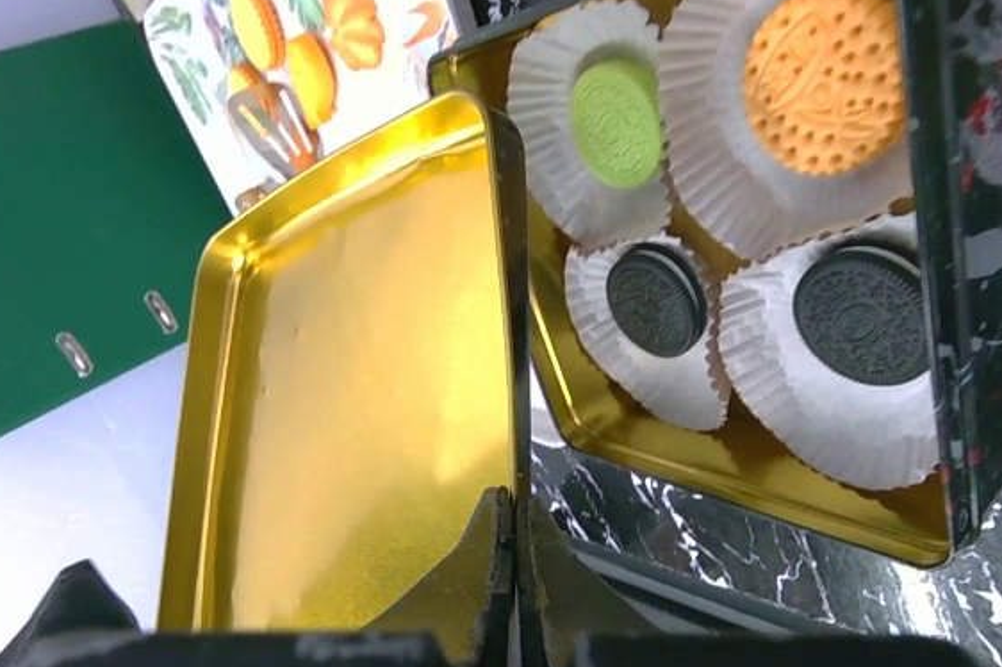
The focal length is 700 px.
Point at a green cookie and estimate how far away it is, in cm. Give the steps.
Position in the image: (615, 123)
Edge pixels: (608, 60), (623, 187)
Size in the image = √((623 − 608)² + (187 − 60)²) = 128 px
Actual size ≈ 4.4 cm
Distance = focal length × actual size / size in the image = 700 × 4.4 / 128 = 24.1 cm
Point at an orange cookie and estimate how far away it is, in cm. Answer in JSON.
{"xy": [824, 52], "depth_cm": 17.6}
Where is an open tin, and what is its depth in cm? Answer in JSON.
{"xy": [749, 489], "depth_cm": 24.8}
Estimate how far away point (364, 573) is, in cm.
20.2
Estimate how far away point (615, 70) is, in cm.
23.5
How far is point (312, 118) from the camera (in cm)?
41.7
